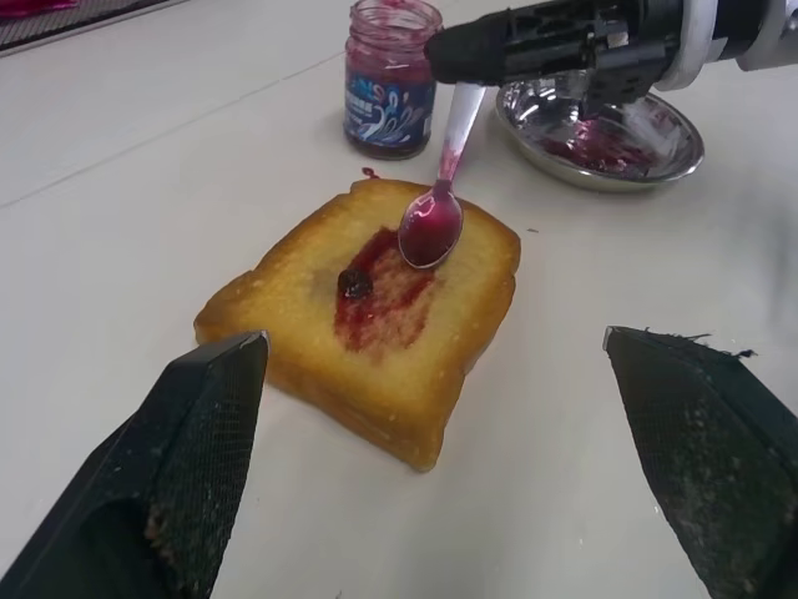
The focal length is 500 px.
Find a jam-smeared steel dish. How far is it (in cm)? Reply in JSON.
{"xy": [600, 132], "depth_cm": 35.3}
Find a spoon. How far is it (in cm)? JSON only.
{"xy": [438, 214], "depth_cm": 21.3}
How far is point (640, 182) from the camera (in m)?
0.289
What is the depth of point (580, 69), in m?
0.219
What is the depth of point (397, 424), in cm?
17.8
